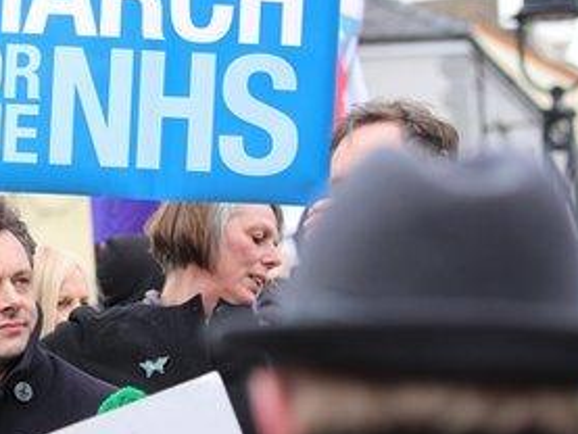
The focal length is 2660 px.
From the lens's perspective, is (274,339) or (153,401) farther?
(153,401)

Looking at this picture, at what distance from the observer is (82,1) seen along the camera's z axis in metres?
5.94

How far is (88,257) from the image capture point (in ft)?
103

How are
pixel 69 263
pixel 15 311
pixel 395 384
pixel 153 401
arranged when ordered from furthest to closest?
pixel 69 263 → pixel 15 311 → pixel 153 401 → pixel 395 384

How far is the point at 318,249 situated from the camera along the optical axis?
2.54m

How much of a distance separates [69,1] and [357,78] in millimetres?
4102

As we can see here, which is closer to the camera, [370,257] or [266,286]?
[370,257]

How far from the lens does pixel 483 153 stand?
2617 mm

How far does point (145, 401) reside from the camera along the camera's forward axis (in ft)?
15.9

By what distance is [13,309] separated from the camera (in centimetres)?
581

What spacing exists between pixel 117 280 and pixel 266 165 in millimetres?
1922

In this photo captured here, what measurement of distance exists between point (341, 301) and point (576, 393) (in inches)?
9.1

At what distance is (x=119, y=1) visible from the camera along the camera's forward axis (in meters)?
5.94

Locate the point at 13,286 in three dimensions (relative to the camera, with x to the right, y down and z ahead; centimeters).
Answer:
(-61, 15, 584)

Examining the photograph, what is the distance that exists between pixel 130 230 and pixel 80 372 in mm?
2279

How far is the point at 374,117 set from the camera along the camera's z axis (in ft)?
17.7

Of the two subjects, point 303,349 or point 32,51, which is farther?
point 32,51

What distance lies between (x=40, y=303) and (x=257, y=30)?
1.75 metres

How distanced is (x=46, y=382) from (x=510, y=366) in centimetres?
342

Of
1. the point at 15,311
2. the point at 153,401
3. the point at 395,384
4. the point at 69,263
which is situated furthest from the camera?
the point at 69,263

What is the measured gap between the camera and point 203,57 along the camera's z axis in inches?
231

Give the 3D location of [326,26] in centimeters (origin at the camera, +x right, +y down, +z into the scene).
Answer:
(8, -43, 595)

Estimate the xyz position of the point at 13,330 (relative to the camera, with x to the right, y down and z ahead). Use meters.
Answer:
(-0.60, 0.25, 5.78)
